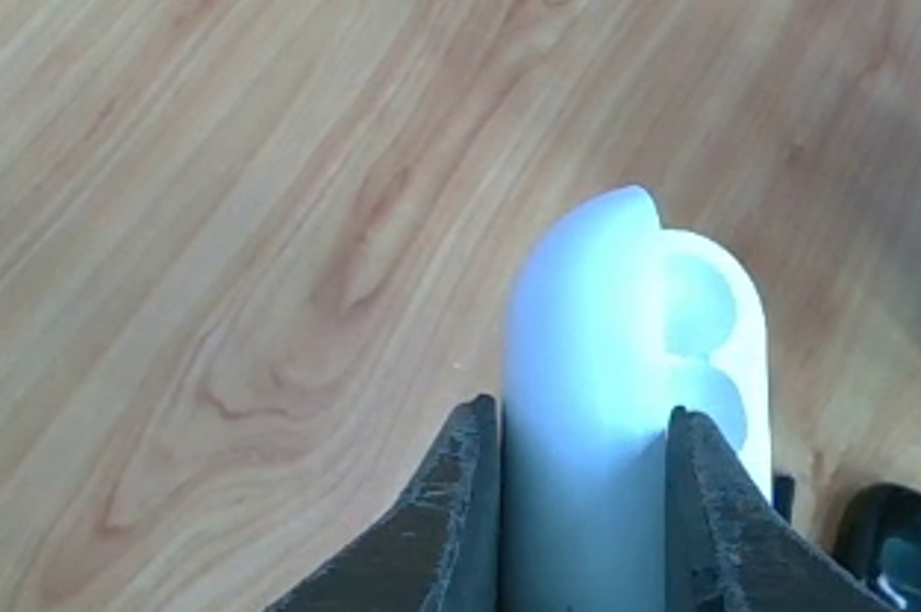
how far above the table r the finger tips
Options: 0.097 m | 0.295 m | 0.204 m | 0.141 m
0.204 m
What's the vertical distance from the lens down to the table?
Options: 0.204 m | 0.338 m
0.338 m
